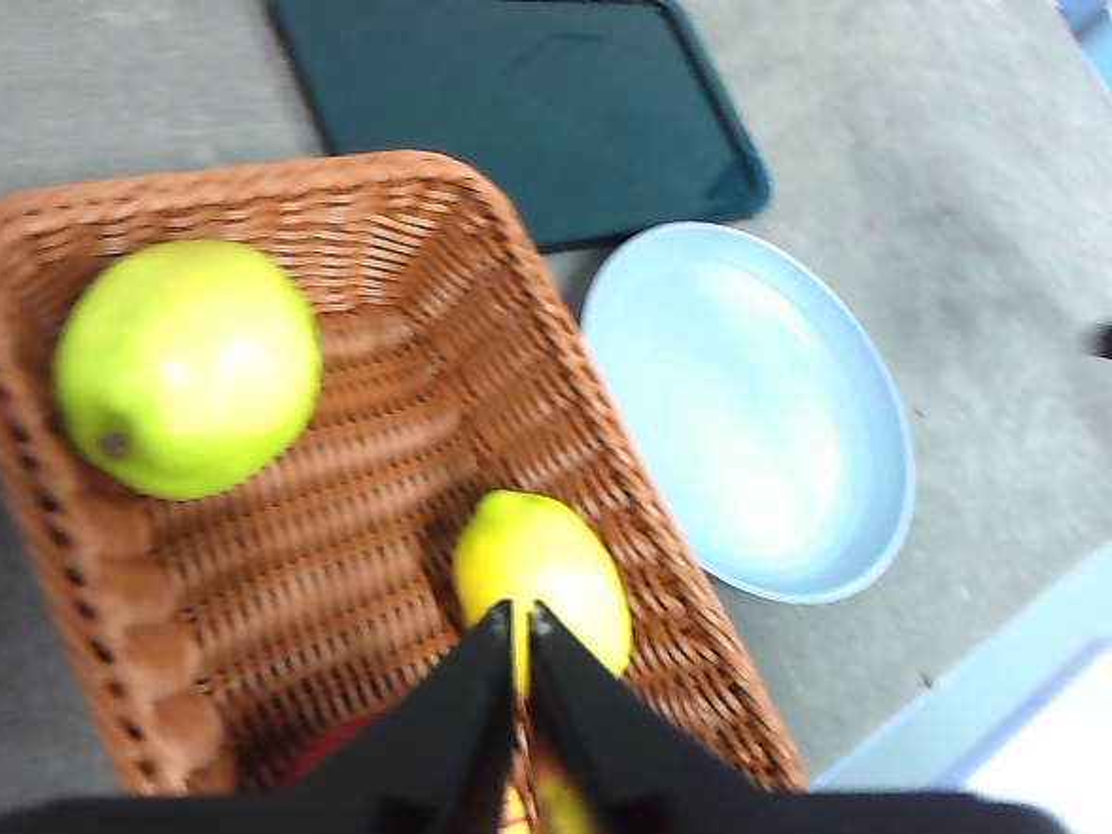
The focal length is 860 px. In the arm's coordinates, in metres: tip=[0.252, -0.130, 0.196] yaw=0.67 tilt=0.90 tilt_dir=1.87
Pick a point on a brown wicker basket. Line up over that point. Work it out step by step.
Brown wicker basket: at (244, 619)
Where the gripper would land: (292, 764)
Error right in the image ≈ -0.022 m
Error up in the image ≈ 0.044 m
Image right, in the arm's axes = (cos(yaw), sin(yaw)) = (cos(0.67), sin(0.67)) = (0.784, 0.621)
Image up, in the arm's axes = (-sin(yaw), cos(yaw)) = (-0.621, 0.784)
Move = error right * image right + error up * image up = -0.022 * (0.784, 0.621) + 0.044 * (-0.621, 0.784) = (-0.045, 0.021) m
Target = tip + move = (0.252, -0.130) + (-0.045, 0.021) = (0.207, -0.109) m
Distance to move = sqrt((-0.045)^2 + 0.021^2) = 0.050 m
Lined up already (within 0.02 m)? 0.050 >= 0.02, so no
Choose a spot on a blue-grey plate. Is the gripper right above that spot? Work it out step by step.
Blue-grey plate: at (753, 388)
Where the gripper would land: (292, 764)
Error right in the image ≈ 0.222 m
Error up in the image ≈ 0.202 m
Image right, in the arm's axes = (cos(yaw), sin(yaw)) = (cos(0.67), sin(0.67)) = (0.784, 0.621)
Image up, in the arm's axes = (-sin(yaw), cos(yaw)) = (-0.621, 0.784)
Move = error right * image right + error up * image up = 0.222 * (0.784, 0.621) + 0.202 * (-0.621, 0.784) = (0.049, 0.296) m
Target = tip + move = (0.252, -0.130) + (0.049, 0.296) = (0.301, 0.166) m
Distance to move = sqrt(0.049^2 + 0.296^2) = 0.300 m
Lined up (within 0.02 m)? 0.300 >= 0.02, so no
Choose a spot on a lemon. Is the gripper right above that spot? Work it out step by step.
Lemon: at (526, 549)
Where the gripper would land: (292, 764)
Error right in the image ≈ 0.057 m
Error up in the image ≈ 0.062 m
Image right, in the arm's axes = (cos(yaw), sin(yaw)) = (cos(0.67), sin(0.67)) = (0.784, 0.621)
Image up, in the arm's axes = (-sin(yaw), cos(yaw)) = (-0.621, 0.784)
Move = error right * image right + error up * image up = 0.057 * (0.784, 0.621) + 0.062 * (-0.621, 0.784) = (0.006, 0.084) m
Target = tip + move = (0.252, -0.130) + (0.006, 0.084) = (0.258, -0.046) m
Distance to move = sqrt(0.006^2 + 0.084^2) = 0.084 m
Lined up (within 0.02 m)? 0.084 >= 0.02, so no
